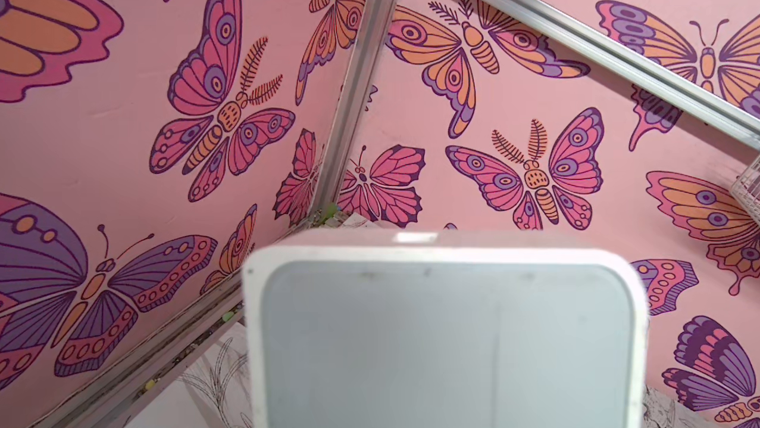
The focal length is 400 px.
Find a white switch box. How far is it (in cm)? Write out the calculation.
Position in the image: (447, 418)
Edge pixels: (253, 417), (642, 417)
Apparent span = 642 − 253 = 389 px
Real span ≈ 7.2 cm
Depth = focal length × real span / apparent span = 400 × 7.2 / 389 = 7.4 cm
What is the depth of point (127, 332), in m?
0.420
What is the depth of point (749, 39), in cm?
49.1
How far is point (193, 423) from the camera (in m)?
0.364
